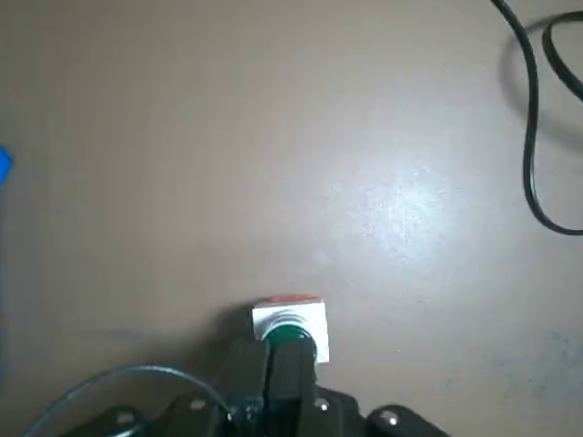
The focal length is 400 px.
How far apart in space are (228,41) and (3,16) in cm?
13.8

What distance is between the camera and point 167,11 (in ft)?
0.82

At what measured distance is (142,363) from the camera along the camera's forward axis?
246 mm

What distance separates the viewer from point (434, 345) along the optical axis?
0.798ft

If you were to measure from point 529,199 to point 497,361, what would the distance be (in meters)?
0.10

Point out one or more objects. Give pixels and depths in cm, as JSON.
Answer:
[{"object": "green button", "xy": [287, 329], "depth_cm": 18.1}]

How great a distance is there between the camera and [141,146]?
249 mm

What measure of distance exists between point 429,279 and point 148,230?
175 mm

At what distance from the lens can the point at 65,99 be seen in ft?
0.82

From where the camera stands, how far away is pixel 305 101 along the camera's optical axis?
24.7 centimetres

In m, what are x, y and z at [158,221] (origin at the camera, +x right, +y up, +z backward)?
(-0.081, -0.002, -0.248)

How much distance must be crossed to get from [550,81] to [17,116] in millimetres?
327

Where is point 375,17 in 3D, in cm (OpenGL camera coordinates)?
(5.1, 12.2, -24.7)

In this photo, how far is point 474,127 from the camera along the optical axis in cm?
24.5

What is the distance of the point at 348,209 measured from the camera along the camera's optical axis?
0.25 meters
